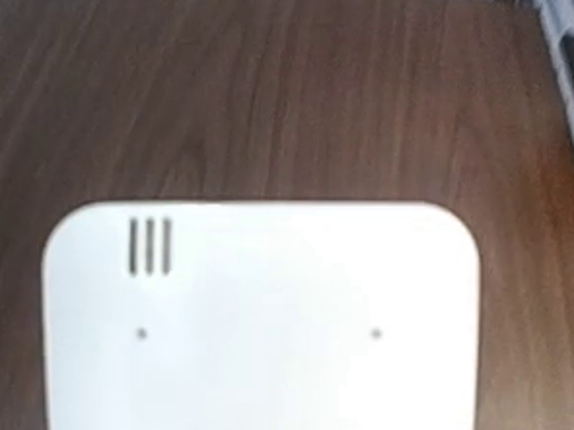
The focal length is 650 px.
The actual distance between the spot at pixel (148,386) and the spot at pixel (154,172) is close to 35.1 centimetres.
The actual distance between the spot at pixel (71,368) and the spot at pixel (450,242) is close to 4.8 centimetres.
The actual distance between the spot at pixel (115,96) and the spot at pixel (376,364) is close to 41.7 centimetres.
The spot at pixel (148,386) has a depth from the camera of 7.4 centimetres.
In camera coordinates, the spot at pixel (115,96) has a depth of 45.7 centimetres.
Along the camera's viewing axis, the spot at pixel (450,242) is 7.8 centimetres out.
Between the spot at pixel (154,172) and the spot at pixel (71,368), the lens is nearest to the spot at pixel (71,368).
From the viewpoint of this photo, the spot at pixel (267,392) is 7.4 centimetres away.
